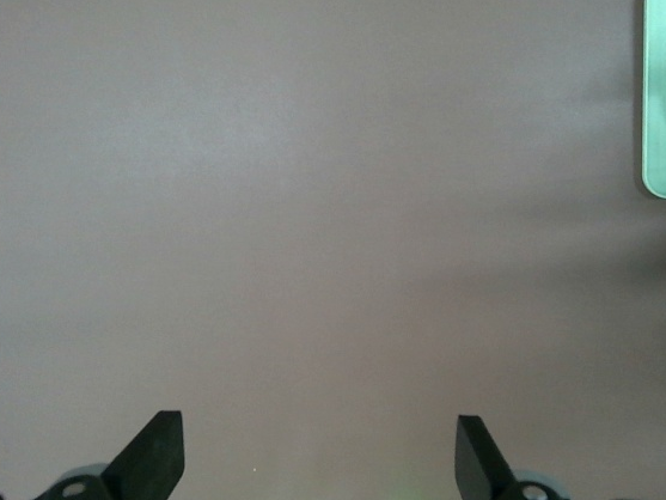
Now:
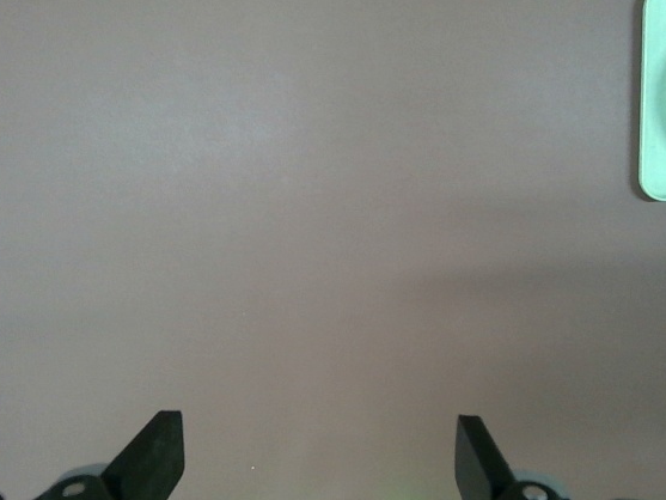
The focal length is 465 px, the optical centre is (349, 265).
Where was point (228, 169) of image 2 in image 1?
[226, 171]
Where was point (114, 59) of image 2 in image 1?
[111, 62]
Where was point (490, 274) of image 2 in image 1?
[491, 274]
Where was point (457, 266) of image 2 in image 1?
[457, 266]
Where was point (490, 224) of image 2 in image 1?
[490, 223]
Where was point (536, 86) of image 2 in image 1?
[535, 83]
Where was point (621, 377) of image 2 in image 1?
[626, 378]
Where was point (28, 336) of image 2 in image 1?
[31, 339]
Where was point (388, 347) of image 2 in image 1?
[388, 348]
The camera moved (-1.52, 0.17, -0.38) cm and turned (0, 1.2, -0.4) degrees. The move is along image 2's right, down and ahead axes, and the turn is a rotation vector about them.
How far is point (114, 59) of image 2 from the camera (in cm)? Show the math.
Match in image 1: (111, 62)
Lens distortion: small
Without the rotation = (111, 62) rotated by (0, -1.2, 0.4) degrees = (100, 58)
Parallax in x = 100 - 114 = -14 px
Pixels from centre = 100 - 349 = -249 px
Depth = (focal length * move right - pixels from centre * move ahead) / parallax = (465 * (-1.52) - (-249) * (-0.38)) / (-14) = (-706.8 - 94.62) / (-14) = -801.42 / (-14) = 57.2 cm
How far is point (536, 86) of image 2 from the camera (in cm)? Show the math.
Match in image 1: (535, 83)
Lens distortion: small
Without the rotation = (535, 83) rotated by (0, -1.2, 0.4) degrees = (525, 86)
Parallax in x = 525 - 536 = -11 px
Pixels from centre = 525 - 349 = 176 px
Depth = (focal length * move right - pixels from centre * move ahead) / parallax = (465 * (-1.52) - 176 * (-0.38)) / (-11) = (-706.8 - (-66.88)) / (-11) = -639.92 / (-11) = 58.2 cm
